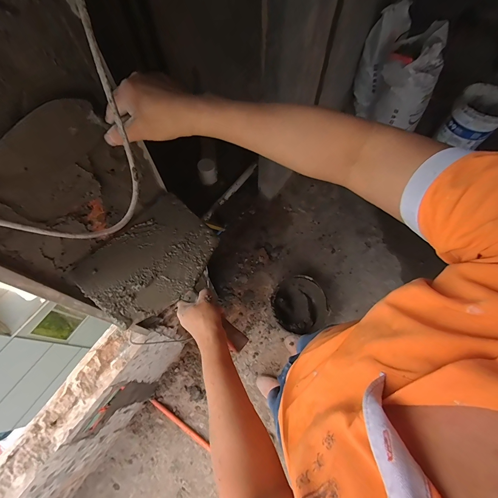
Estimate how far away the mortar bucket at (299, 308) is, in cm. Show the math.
Endpoints: (299, 274), (299, 335)
True size: about 31.5 cm
Size in pixels = 335 - 274 = 61 px
Focal length: about 270 px
Depth = focal length * true size / size in pixels = 270 * 31.5 / 61 = 139.4 cm
